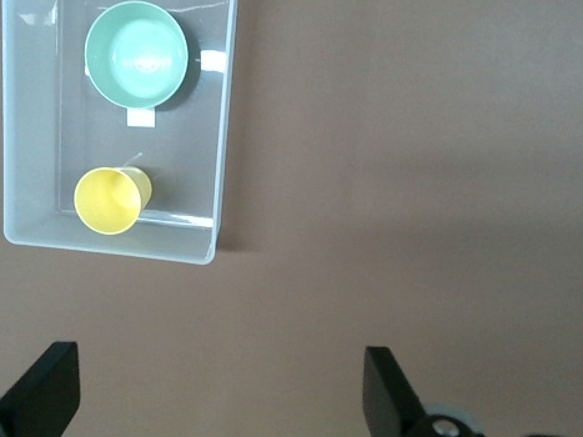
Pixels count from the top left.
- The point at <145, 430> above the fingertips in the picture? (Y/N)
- N.
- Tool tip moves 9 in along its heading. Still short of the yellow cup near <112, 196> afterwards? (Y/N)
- Y.
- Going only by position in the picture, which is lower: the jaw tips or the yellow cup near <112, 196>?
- The jaw tips.
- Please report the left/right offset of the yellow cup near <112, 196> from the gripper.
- 15.8 cm to the left.
